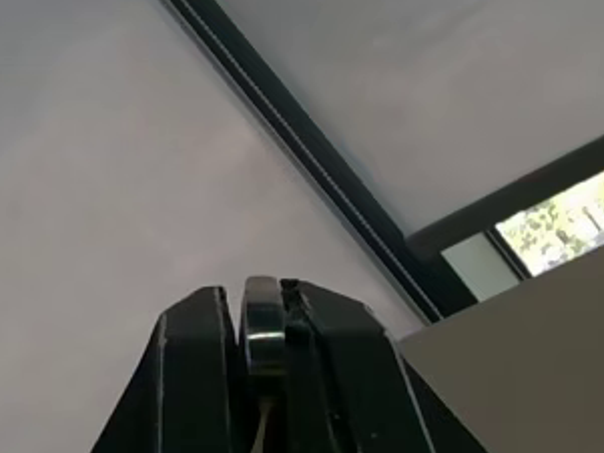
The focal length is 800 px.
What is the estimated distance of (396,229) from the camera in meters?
0.785

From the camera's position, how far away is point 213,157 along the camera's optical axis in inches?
31.54

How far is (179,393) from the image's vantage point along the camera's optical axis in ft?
0.236

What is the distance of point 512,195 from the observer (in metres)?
0.735

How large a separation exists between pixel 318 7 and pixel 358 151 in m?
0.141

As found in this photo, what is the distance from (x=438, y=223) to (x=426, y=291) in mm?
73

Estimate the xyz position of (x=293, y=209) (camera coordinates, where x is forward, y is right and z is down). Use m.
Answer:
(0.812, -0.010, -0.017)

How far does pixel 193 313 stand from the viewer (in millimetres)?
87

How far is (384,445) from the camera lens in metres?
0.068

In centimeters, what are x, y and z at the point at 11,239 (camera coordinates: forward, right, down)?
(86.8, -32.6, 1.5)

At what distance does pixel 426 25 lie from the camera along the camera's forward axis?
2.229 feet

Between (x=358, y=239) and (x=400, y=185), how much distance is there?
70 millimetres

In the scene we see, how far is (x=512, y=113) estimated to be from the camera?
70.5cm

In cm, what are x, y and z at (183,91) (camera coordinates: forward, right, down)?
(77.3, -11.5, -13.1)

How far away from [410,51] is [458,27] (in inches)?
1.71

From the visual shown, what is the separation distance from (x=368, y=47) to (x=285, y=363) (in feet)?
2.126

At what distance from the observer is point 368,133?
74.8cm
